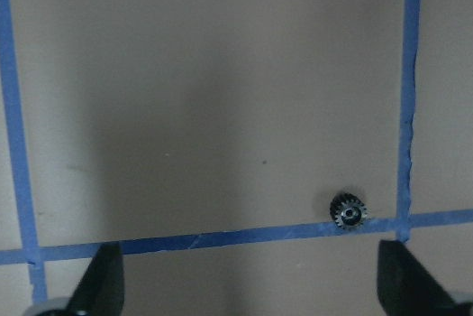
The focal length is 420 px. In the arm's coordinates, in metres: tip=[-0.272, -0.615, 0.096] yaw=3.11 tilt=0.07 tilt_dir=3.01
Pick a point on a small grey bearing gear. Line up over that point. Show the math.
Small grey bearing gear: pixel (350, 214)
Going straight down, the gripper lands at: (223, 171)
Error right in the picture ~ 0.081 m
Error up in the picture ~ -0.031 m
Picture right, in the arm's axes = (cos(yaw), sin(yaw)) = (cos(3.11), sin(3.11)) = (-1.000, 0.032)
Picture up, in the arm's axes = (-sin(yaw), cos(yaw)) = (-0.032, -1.000)
Move = error right * picture right + error up * picture up = 0.081 * (-1.000, 0.032) + (-0.031) * (-0.032, -1.000) = (-0.080, 0.034) m
Target = tip + move = (-0.272, -0.615) + (-0.080, 0.034) = (-0.352, -0.581) m
Length of the move = sqrt((-0.080)**2 + 0.034**2) = 0.087 m
Lined up before the move (within 0.02 m)? 0.087 >= 0.02, so no
